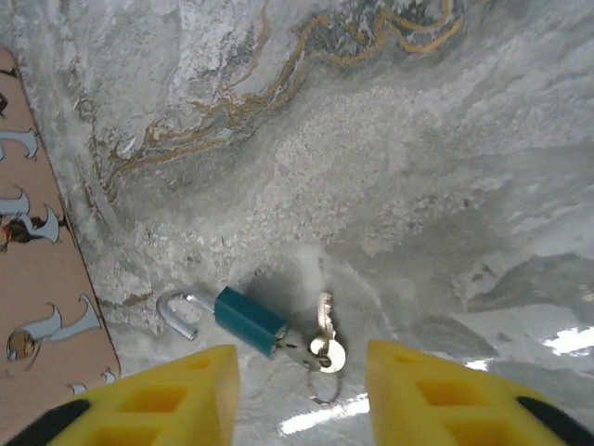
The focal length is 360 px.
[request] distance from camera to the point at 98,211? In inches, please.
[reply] 6.5 in
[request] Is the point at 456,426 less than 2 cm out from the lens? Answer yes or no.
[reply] no
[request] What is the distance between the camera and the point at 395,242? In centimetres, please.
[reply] 11.7 cm
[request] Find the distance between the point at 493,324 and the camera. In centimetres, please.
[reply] 10.9 cm
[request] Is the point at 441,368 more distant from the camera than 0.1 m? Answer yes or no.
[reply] no
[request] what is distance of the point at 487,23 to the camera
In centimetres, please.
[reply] 9.8 cm
